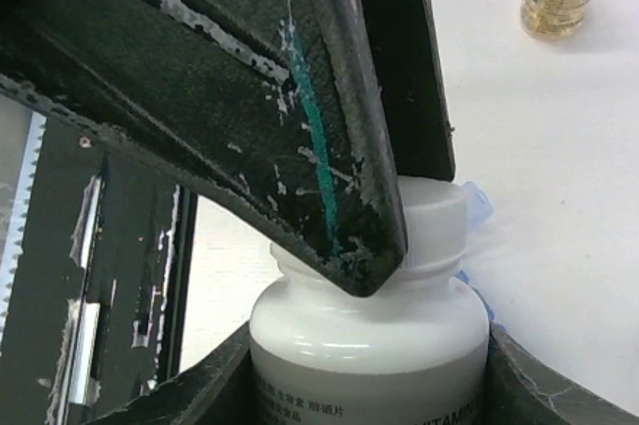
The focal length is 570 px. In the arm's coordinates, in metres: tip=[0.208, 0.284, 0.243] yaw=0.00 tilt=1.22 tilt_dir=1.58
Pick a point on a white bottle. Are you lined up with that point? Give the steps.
White bottle: pixel (371, 382)
Where the gripper would land if it went straight down: (371, 328)
Gap right in the image ≈ 0.002 m
Gap up in the image ≈ -0.020 m
Image right, in the arm's axes = (cos(yaw), sin(yaw)) = (cos(0.00), sin(0.00)) = (1.000, 0.000)
Image up, in the arm's axes = (-sin(yaw), cos(yaw)) = (0.000, 1.000)
Move = gap right * image right + gap up * image up = 0.002 * (1.000, 0.000) + (-0.020) * (0.000, 1.000) = (0.002, -0.020) m
Target = tip + move = (0.208, 0.284) + (0.002, -0.020) = (0.210, 0.264) m
Distance to move = sqrt(0.002^2 + (-0.020)^2) = 0.02010 m
Lined up (within 0.02 m)? 0.02010 >= 0.02, so no
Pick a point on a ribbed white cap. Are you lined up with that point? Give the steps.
Ribbed white cap: pixel (432, 203)
Where the gripper would land if it went straight down: (371, 328)
Gap right in the image ≈ 0.013 m
Gap up in the image ≈ 0.010 m
Image right, in the arm's axes = (cos(yaw), sin(yaw)) = (cos(0.00), sin(0.00)) = (1.000, 0.000)
Image up, in the arm's axes = (-sin(yaw), cos(yaw)) = (0.000, 1.000)
Move = gap right * image right + gap up * image up = 0.013 * (1.000, 0.000) + 0.010 * (0.000, 1.000) = (0.013, 0.010) m
Target = tip + move = (0.208, 0.284) + (0.013, 0.010) = (0.221, 0.294) m
Distance to move = sqrt(0.013^2 + 0.010^2) = 0.016 m
Lined up (within 0.02 m)? 0.016 < 0.02, so yes
